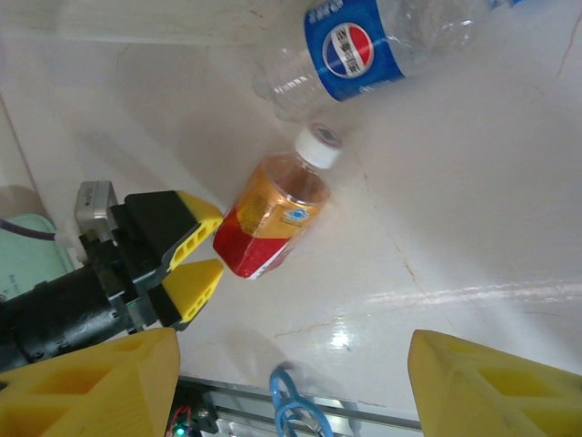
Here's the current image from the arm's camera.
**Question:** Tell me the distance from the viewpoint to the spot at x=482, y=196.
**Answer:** about 216 mm

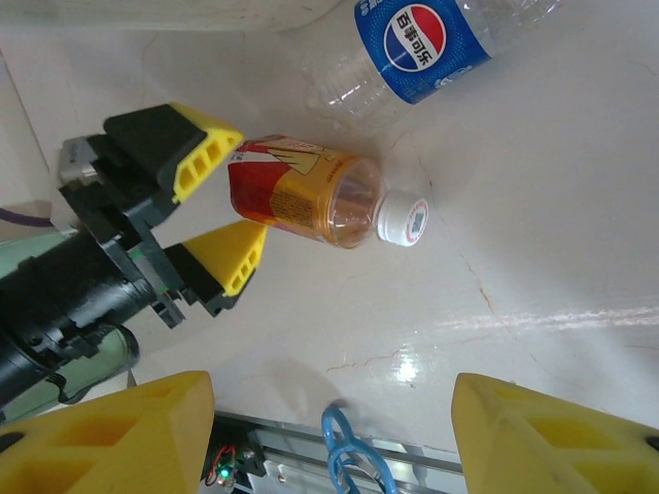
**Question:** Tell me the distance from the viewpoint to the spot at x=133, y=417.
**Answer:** about 70 mm

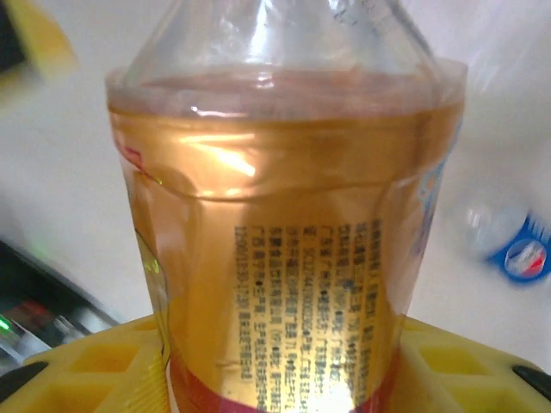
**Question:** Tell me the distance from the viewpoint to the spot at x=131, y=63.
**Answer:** about 409 mm

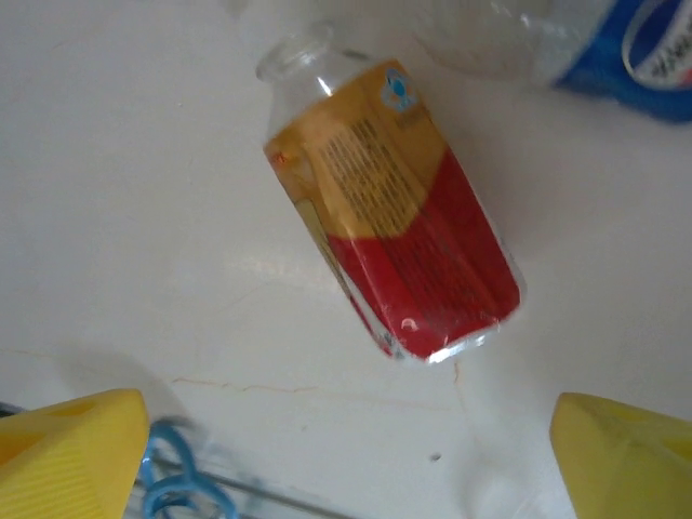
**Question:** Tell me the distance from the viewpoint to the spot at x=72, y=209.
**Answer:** about 235 mm

